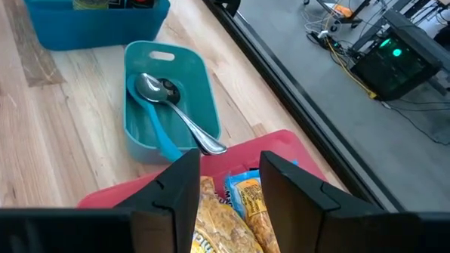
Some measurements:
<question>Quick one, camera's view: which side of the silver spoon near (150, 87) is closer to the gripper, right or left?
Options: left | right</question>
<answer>right</answer>
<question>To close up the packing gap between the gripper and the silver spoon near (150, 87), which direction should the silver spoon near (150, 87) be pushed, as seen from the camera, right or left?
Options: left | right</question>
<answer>right</answer>
